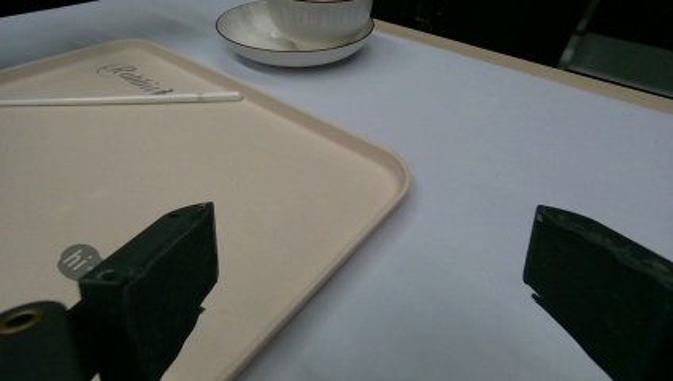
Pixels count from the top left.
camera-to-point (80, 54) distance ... 36.6 centimeters
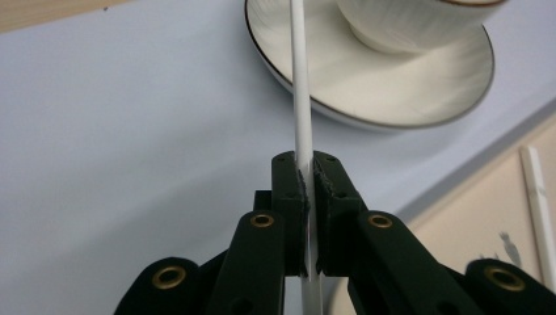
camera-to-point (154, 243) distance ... 15.3 centimeters
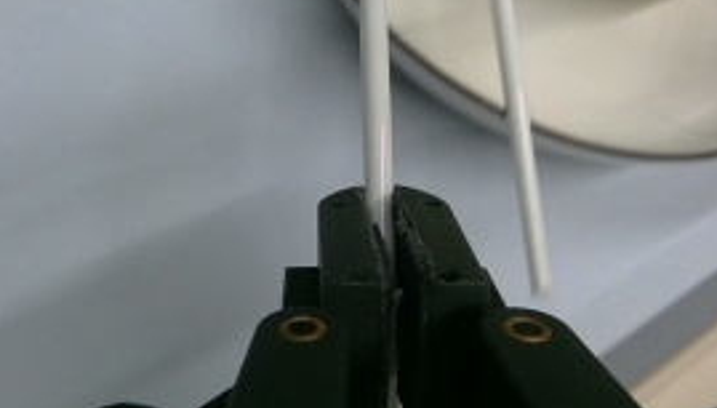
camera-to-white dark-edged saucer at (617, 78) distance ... 19.4 centimeters
